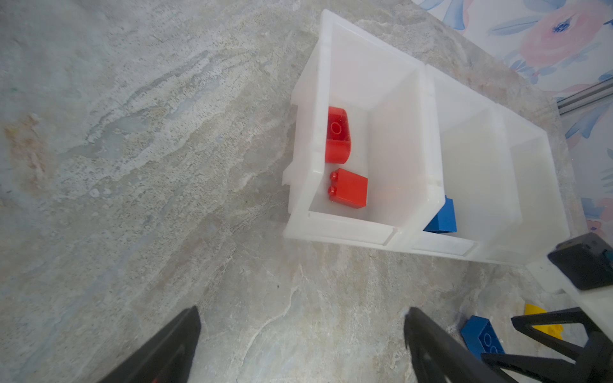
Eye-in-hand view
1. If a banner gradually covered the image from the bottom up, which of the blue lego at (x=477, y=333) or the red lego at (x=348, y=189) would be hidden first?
the blue lego
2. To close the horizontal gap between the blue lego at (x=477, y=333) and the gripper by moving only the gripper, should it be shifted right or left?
right
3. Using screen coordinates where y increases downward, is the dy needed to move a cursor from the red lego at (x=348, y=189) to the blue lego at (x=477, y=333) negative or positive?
positive
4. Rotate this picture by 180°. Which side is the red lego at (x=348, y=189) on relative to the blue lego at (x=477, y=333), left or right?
right
